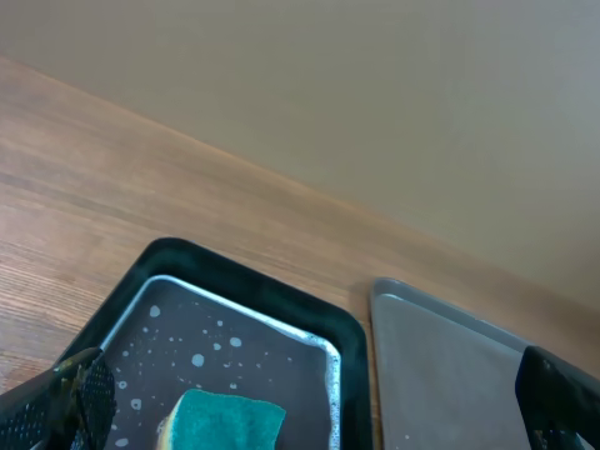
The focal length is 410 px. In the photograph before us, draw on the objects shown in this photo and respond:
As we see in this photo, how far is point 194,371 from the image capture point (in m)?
0.280

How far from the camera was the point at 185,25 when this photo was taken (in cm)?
51.2

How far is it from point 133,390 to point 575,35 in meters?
0.650

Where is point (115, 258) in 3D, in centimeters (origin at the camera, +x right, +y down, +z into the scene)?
(-15.1, 2.7, 33.7)

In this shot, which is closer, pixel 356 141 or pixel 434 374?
pixel 434 374

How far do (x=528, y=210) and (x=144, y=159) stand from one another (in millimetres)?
601

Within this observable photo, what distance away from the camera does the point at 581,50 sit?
1.752ft

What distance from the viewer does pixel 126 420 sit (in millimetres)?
236

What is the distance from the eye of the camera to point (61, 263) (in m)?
0.310

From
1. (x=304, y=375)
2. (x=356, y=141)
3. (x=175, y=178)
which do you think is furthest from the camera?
(x=356, y=141)

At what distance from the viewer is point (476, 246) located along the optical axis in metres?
0.707

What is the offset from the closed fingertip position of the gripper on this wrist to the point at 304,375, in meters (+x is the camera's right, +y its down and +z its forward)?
(0.001, 0.085, 0.224)

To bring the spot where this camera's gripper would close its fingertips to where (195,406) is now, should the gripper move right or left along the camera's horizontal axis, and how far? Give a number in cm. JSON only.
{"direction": "left", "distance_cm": 6.1}

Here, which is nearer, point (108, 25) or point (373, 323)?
point (373, 323)

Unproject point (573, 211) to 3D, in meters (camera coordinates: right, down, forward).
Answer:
(0.469, -0.023, 0.673)

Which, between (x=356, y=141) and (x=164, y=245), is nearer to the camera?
(x=164, y=245)

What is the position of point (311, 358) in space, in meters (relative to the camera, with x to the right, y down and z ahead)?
(0.010, 0.111, 0.337)

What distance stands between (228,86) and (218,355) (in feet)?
1.251

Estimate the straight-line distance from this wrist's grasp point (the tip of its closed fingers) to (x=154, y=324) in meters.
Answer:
0.231

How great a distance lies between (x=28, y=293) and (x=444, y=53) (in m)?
0.531

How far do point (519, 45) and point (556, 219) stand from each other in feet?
1.030

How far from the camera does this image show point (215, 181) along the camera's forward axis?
1.687 feet

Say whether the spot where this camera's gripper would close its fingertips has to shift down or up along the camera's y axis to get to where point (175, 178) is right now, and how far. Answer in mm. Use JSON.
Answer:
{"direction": "up", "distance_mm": 89}

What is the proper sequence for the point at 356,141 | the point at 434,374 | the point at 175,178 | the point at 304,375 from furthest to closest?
the point at 356,141, the point at 175,178, the point at 434,374, the point at 304,375

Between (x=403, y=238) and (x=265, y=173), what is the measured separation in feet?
0.775

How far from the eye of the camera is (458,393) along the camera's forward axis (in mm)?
389

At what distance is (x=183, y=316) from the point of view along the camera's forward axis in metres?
0.313
